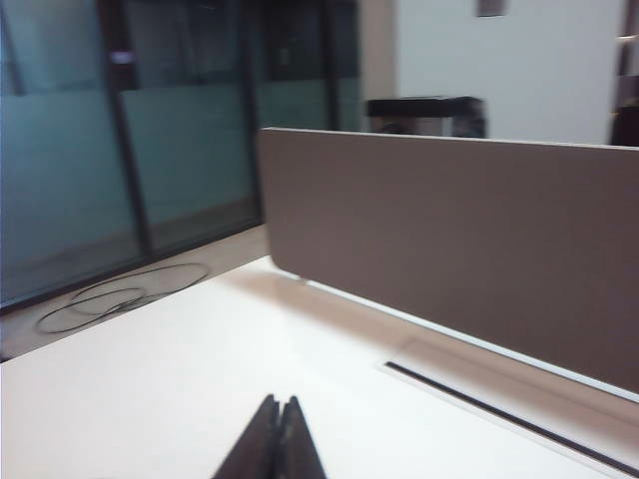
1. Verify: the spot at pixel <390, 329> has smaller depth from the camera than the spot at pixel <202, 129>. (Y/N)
Y
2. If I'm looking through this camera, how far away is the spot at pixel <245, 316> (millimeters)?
Roughly 898 mm from the viewpoint.
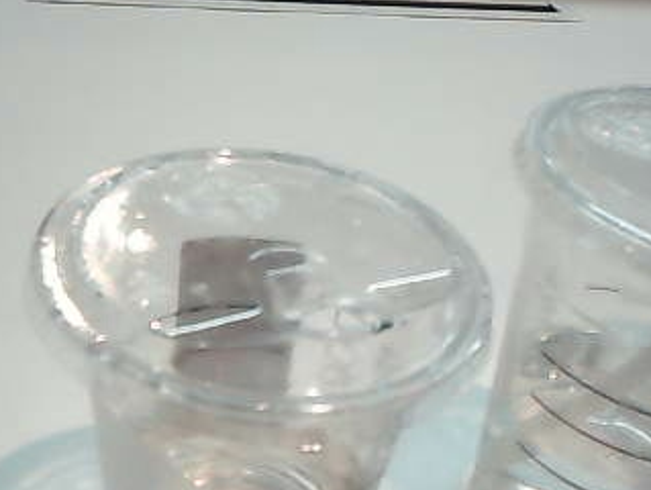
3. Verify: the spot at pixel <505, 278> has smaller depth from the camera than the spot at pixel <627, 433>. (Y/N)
N
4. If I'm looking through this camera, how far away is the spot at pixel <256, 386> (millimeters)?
Roughly 173 mm from the viewpoint.
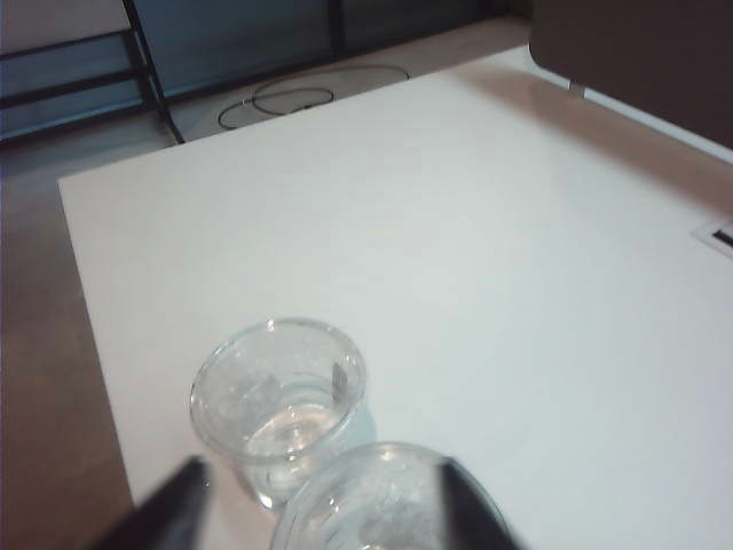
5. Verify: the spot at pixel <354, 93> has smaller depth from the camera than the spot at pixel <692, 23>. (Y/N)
N
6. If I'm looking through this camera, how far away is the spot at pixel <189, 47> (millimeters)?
Roughly 2486 mm from the viewpoint.
